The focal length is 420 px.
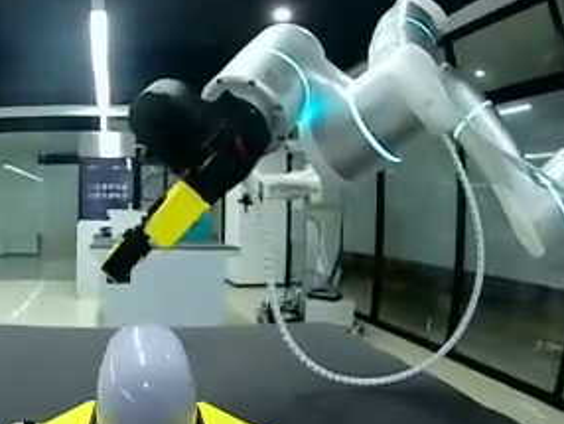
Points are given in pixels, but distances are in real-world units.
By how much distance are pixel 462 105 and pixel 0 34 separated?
4.02 metres

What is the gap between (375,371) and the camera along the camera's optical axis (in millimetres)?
517

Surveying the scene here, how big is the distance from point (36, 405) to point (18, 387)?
0.05 metres

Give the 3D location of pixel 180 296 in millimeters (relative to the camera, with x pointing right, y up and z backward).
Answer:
(-633, -536, -2526)

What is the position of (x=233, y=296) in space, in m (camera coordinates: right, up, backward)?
(-0.498, -0.890, -4.302)

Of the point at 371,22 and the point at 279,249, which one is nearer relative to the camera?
the point at 371,22

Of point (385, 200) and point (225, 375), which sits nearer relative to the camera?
point (225, 375)

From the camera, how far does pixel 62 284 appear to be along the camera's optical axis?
4100mm

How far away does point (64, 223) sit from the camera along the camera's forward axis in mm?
4312

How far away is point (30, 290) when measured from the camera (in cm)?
364.7

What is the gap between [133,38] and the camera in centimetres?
364.9

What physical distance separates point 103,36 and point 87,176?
1525 millimetres

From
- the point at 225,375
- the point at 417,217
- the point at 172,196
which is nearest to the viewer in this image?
the point at 172,196

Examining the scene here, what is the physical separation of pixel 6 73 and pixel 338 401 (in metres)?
4.94

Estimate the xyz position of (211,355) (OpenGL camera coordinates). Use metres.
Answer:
(-0.092, -0.200, -0.549)

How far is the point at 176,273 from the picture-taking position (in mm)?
2526

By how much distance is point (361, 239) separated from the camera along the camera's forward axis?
13.372ft

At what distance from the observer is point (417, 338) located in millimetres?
3053

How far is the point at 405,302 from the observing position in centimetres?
339.6

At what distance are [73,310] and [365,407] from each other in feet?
10.87

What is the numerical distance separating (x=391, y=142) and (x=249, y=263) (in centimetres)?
433.8

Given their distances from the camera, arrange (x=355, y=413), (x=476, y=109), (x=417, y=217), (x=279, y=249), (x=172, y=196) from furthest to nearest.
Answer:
(x=279, y=249) > (x=417, y=217) > (x=476, y=109) > (x=355, y=413) > (x=172, y=196)

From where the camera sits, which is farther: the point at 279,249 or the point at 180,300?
the point at 279,249
